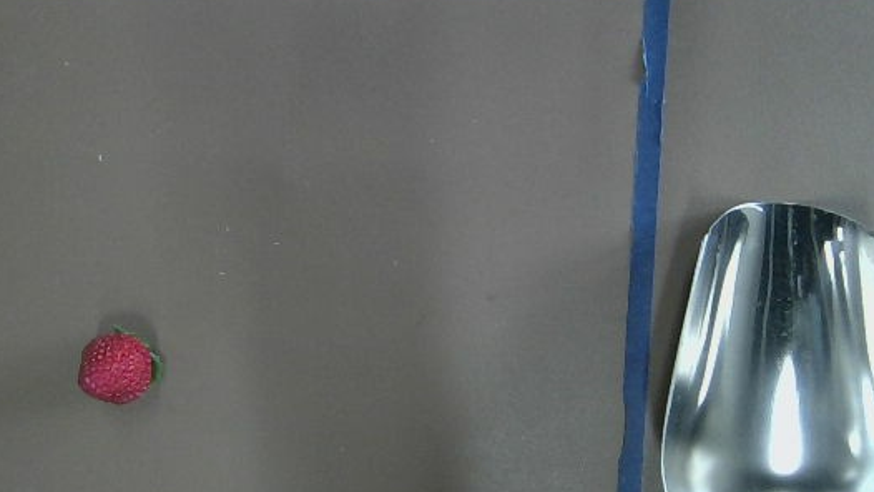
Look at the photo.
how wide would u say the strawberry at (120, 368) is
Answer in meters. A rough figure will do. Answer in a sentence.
The strawberry at (120, 368) is approximately 0.03 m in width.
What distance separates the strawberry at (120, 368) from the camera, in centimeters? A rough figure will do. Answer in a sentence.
From the lens, the strawberry at (120, 368) is about 34 cm away.
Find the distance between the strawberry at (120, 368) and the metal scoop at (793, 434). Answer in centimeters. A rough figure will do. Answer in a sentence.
As the crow flies, the strawberry at (120, 368) to the metal scoop at (793, 434) is 28 cm.
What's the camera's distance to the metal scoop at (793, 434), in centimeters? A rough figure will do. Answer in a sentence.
The metal scoop at (793, 434) appears at a camera distance of 30 cm.
